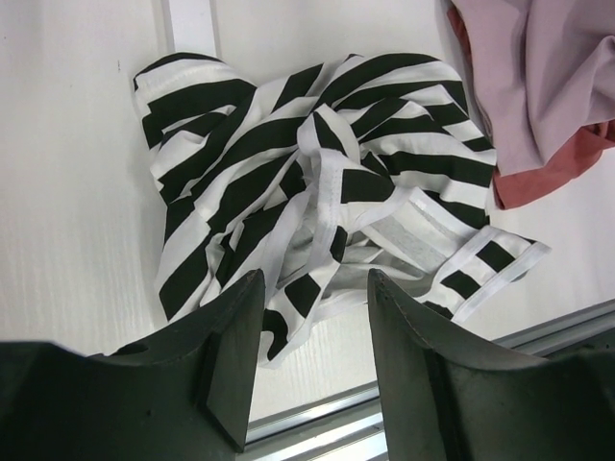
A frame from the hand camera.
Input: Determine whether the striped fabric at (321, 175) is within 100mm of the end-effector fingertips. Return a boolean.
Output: True
